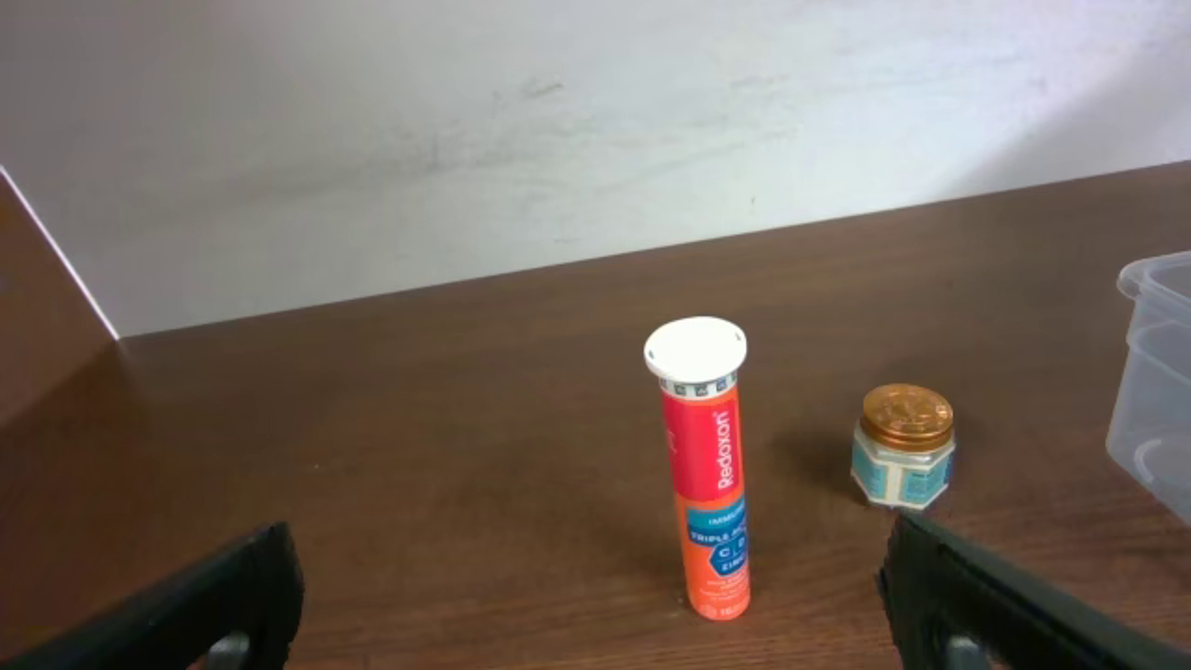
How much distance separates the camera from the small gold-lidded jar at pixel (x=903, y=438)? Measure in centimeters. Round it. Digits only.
27
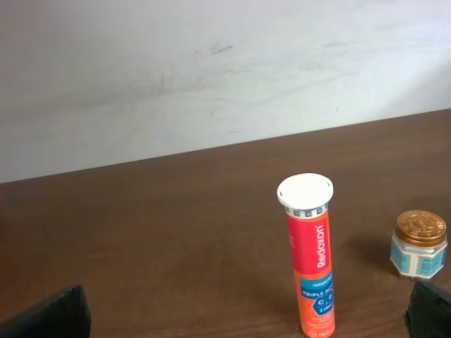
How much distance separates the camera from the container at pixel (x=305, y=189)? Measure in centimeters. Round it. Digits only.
20
